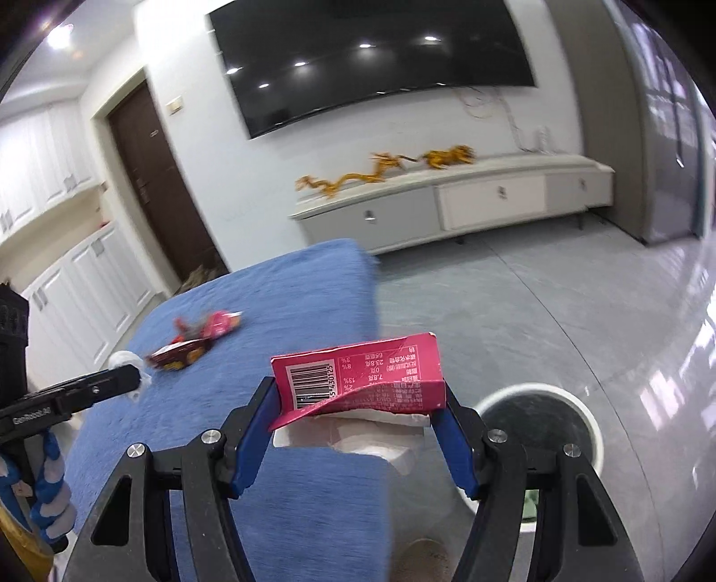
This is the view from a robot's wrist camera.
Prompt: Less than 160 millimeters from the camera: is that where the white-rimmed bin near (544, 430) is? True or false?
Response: False.

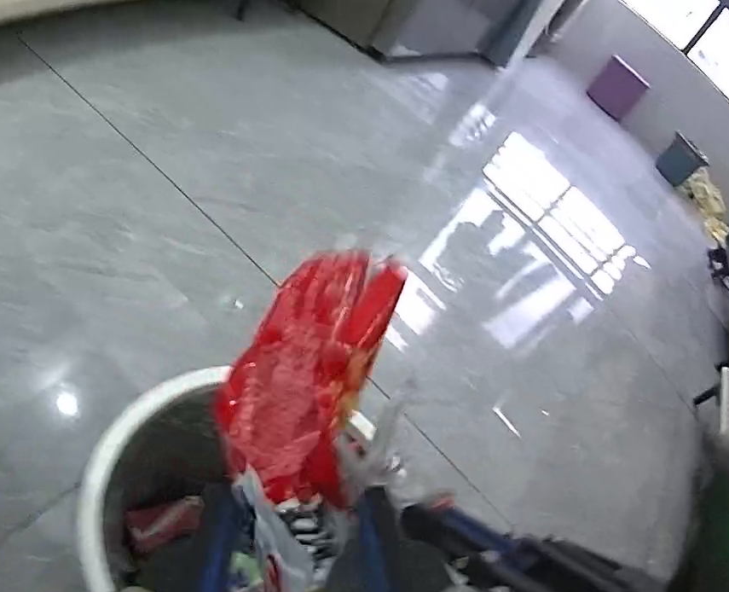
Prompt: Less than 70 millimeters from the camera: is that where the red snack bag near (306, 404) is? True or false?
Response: False.

